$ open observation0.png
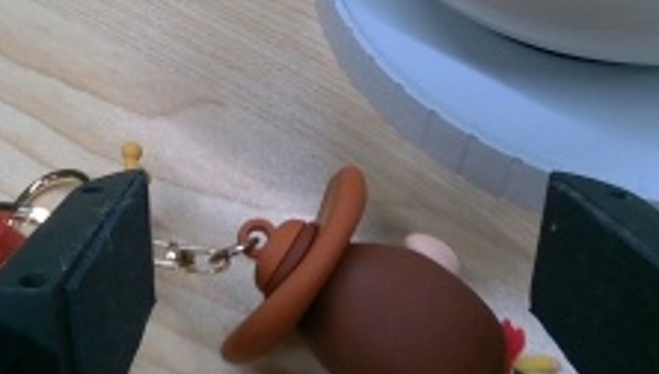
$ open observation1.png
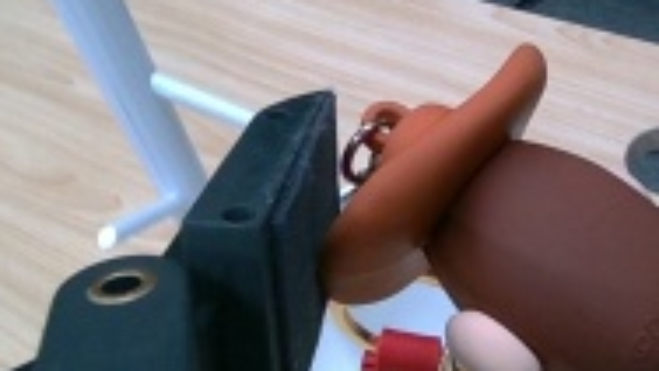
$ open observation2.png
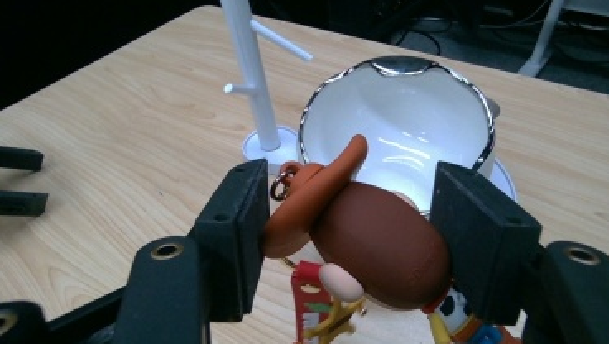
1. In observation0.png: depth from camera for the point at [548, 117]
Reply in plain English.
About 13.9 cm.
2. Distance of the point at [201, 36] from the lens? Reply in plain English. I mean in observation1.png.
The point at [201, 36] sits about 52.9 cm away.
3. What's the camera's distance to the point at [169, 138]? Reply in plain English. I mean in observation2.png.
Roughly 41.9 cm from the viewpoint.
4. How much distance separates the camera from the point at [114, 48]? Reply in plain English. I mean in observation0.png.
Estimated at 16.9 cm.
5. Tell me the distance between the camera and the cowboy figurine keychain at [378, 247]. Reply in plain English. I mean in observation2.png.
About 7.3 cm.
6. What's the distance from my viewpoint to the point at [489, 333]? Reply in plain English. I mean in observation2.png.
The camera is 7.4 cm from the point at [489, 333].
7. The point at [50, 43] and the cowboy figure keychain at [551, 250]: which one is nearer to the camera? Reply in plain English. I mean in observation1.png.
The cowboy figure keychain at [551, 250] is closer to the camera.
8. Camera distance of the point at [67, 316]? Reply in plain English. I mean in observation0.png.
It's about 6.5 cm away.
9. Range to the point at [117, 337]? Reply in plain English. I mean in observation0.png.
Approximately 8.0 cm.
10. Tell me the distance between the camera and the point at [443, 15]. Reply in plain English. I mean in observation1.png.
Roughly 48.6 cm from the viewpoint.
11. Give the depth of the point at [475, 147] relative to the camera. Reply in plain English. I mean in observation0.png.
It's 13.8 cm away.
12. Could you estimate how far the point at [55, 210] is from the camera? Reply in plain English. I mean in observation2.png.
I'd say 36.3 cm.
